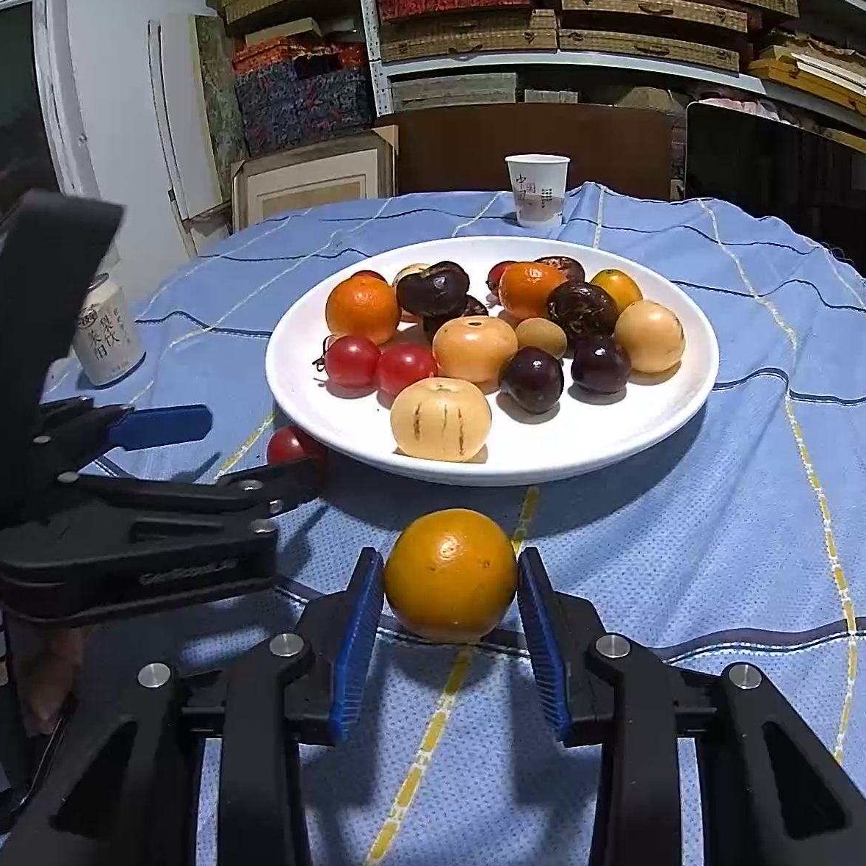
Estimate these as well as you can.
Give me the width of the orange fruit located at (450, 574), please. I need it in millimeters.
about 34 mm

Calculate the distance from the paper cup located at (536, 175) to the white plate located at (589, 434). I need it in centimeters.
about 36.6 cm

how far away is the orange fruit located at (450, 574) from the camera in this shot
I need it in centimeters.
about 10.9 cm

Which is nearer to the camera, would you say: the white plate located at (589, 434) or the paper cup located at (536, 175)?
the white plate

